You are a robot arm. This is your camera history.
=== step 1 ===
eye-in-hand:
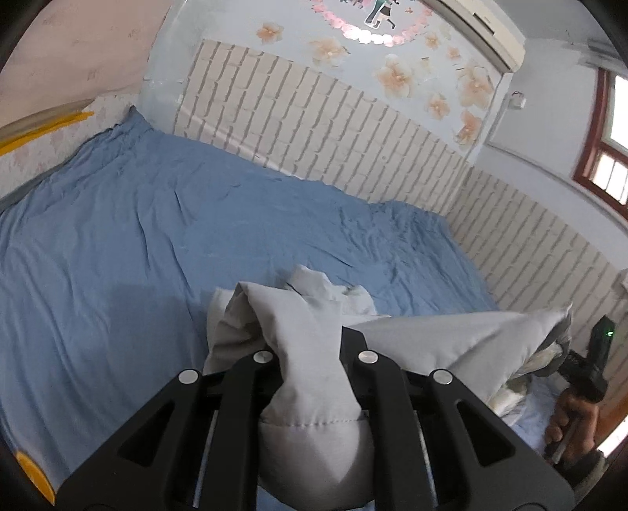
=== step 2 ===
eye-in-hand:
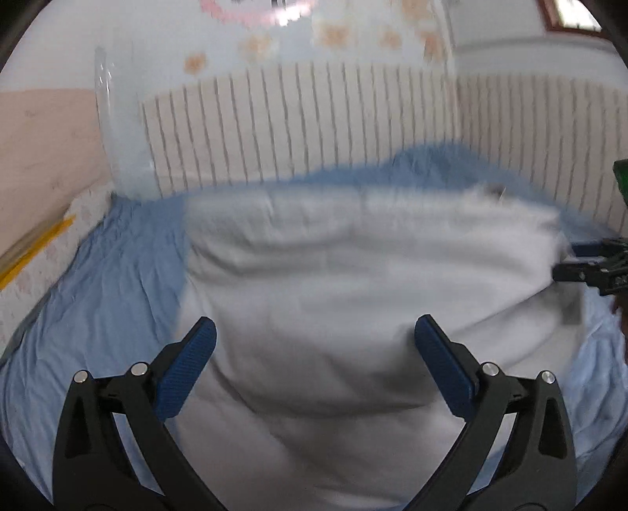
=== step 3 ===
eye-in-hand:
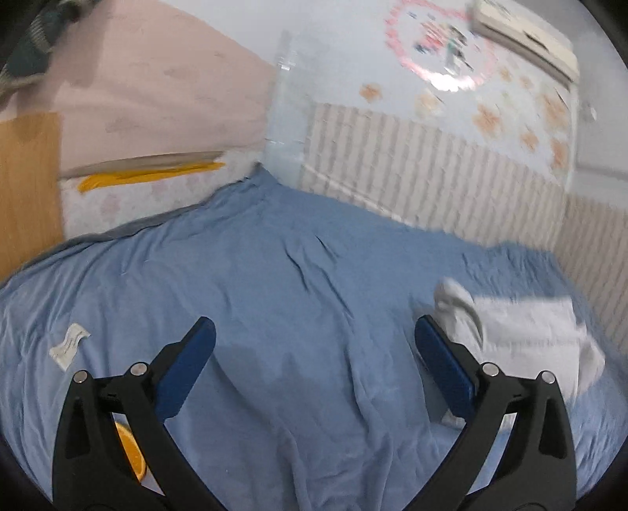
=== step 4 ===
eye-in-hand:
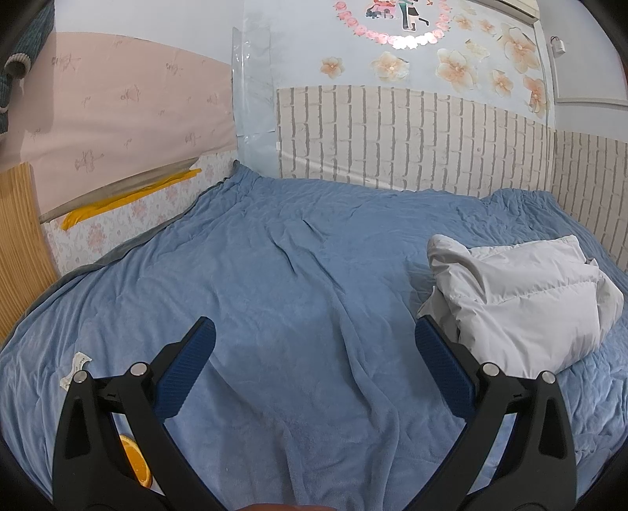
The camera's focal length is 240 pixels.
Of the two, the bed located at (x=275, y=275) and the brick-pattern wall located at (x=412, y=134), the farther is the brick-pattern wall.
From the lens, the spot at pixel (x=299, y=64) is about one hundred twelve centimetres away.
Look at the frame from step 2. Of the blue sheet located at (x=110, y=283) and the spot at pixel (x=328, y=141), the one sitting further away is the spot at pixel (x=328, y=141).
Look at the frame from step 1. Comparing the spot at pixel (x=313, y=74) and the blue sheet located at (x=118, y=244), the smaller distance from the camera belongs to the blue sheet located at (x=118, y=244).
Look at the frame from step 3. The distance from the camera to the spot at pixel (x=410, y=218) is one hundred thirty-six centimetres.
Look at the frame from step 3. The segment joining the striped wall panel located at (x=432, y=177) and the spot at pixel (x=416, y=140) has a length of twenty-three centimetres.
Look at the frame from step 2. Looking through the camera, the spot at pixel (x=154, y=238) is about seventy-two centimetres away.
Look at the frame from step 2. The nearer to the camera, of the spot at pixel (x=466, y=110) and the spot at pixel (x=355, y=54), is the spot at pixel (x=355, y=54).
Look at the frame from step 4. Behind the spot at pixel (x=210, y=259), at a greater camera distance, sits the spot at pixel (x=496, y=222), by twenty-two centimetres.
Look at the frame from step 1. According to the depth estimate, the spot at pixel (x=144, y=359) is twenty-eight centimetres from the camera.
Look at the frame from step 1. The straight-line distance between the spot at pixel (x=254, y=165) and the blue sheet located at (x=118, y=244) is eighty-three centimetres.
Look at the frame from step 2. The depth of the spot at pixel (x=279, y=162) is one hundred twenty centimetres.
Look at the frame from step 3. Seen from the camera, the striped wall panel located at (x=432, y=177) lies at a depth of one hundred twenty-five centimetres.
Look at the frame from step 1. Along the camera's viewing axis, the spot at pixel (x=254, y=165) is one hundred thirteen centimetres out.
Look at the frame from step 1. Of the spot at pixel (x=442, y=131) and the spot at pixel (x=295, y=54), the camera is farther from the spot at pixel (x=442, y=131).
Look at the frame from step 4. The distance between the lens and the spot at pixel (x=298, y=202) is one hundred one centimetres.
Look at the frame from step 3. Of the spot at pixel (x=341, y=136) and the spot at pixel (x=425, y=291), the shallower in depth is the spot at pixel (x=425, y=291).
